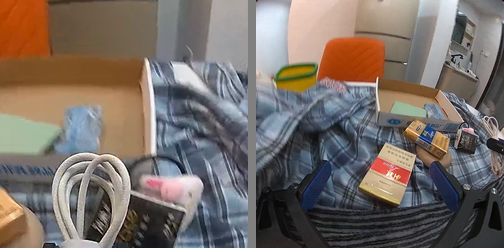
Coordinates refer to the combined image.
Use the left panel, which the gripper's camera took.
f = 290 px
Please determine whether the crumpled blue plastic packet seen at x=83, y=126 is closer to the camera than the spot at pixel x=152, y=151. nope
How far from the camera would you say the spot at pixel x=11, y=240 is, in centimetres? I'd say 18.4 cm.
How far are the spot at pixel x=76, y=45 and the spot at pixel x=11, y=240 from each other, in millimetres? ~981 mm
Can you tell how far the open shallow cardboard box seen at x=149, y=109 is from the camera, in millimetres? Estimated at 290 mm.
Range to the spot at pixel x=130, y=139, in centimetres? Around 30.8 cm.
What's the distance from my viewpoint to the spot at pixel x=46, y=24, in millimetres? The camera is 580 mm from the spot at pixel x=46, y=24.
